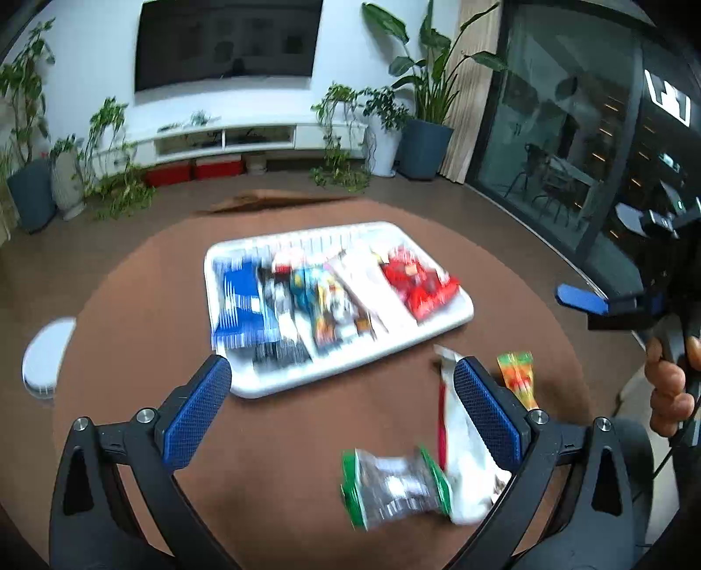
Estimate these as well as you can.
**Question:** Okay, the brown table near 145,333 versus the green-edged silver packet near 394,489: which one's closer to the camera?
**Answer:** It's the green-edged silver packet.

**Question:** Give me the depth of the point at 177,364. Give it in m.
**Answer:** About 0.232 m from the camera.

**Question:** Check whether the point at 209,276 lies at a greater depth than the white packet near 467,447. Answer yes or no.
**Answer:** yes

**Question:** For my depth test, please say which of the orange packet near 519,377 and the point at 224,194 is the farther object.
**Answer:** That's the point at 224,194.

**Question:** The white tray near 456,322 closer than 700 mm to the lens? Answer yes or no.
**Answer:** yes

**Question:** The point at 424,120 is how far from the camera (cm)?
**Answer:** Maybe 204.3 cm.

